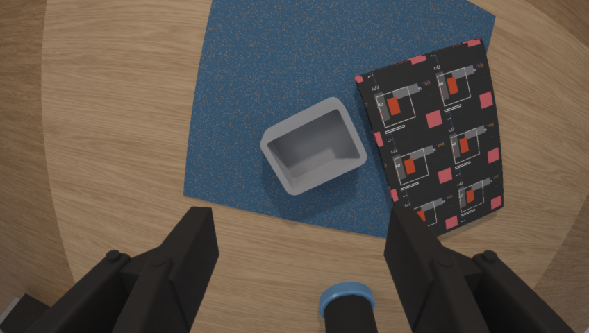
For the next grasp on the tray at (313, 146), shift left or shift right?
right
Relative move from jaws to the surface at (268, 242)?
left by 44 millimeters, down by 180 millimeters and forward by 243 millimeters
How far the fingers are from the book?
280 millimeters
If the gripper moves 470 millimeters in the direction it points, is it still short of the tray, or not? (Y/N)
N
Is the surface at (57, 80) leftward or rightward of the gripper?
left
